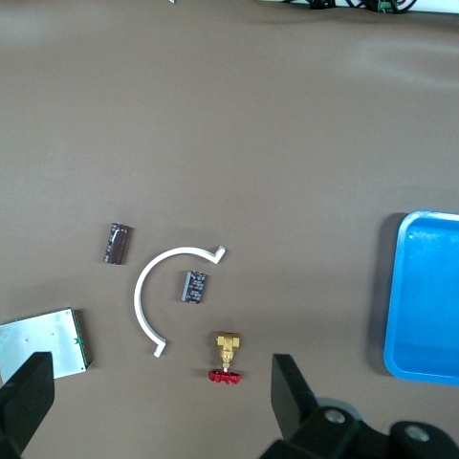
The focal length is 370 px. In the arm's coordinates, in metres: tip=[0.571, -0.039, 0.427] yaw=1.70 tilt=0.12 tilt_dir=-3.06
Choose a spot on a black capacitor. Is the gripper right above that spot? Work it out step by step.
Black capacitor: pixel (195, 286)
Spot straight below the gripper: (178, 280)
Offset right in the picture ≈ 0.026 m
Offset up in the picture ≈ -0.008 m
Picture right, in the arm's axes = (cos(yaw), sin(yaw)) = (cos(1.70), sin(1.70)) = (-0.129, 0.992)
Picture up, in the arm's axes = (-sin(yaw), cos(yaw)) = (-0.992, -0.129)
Move = offset right × picture right + offset up × picture up = 0.026 × (-0.129, 0.992) + (-0.008) × (-0.992, -0.129) = (0.005, 0.027) m
New position = tip + move = (0.571, -0.039) + (0.005, 0.027) = (0.576, -0.012) m
Distance to move = √(0.005² + 0.027²) = 0.027 m
Lined up (within 0.02 m)? 0.027 ≥ 0.02, so no
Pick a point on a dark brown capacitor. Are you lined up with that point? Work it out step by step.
Dark brown capacitor: pixel (117, 243)
Spot straight below the gripper: (178, 280)
Offset right in the picture ≈ -0.094 m
Offset up in the picture ≈ 0.061 m
Picture right, in the arm's axes = (cos(yaw), sin(yaw)) = (cos(1.70), sin(1.70)) = (-0.129, 0.992)
Picture up, in the arm's axes = (-sin(yaw), cos(yaw)) = (-0.992, -0.129)
Move = offset right × picture right + offset up × picture up = -0.094 × (-0.129, 0.992) + 0.061 × (-0.992, -0.129) = (-0.048, -0.101) m
New position = tip + move = (0.571, -0.039) + (-0.048, -0.101) = (0.523, -0.140) m
Distance to move = √((-0.048)² + (-0.101)²) = 0.112 m
Lined up (within 0.02 m)? 0.112 ≥ 0.02, so no
